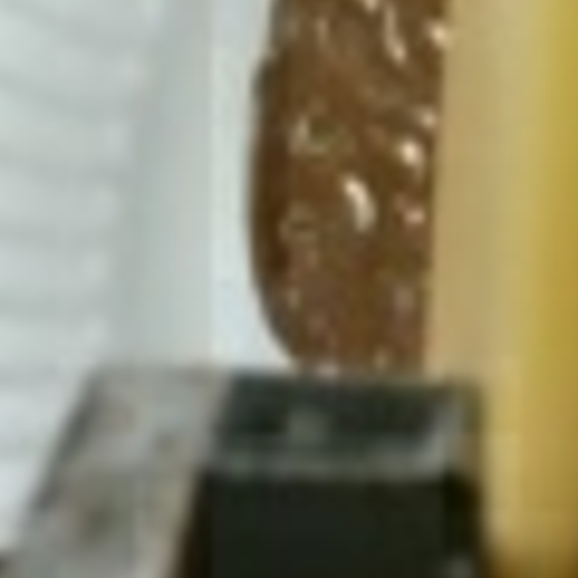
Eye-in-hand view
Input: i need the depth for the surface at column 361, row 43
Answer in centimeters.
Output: Approx. 12.6 centimeters
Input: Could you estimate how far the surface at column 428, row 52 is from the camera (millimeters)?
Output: Approx. 123 millimeters
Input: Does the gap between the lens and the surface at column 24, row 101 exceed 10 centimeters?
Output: Yes
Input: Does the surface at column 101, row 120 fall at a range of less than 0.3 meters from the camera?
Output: Yes
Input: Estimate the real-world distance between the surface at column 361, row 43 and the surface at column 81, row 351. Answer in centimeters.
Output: Approx. 5.7 centimeters
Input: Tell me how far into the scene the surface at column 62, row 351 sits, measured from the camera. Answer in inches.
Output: Approx. 6.6 inches
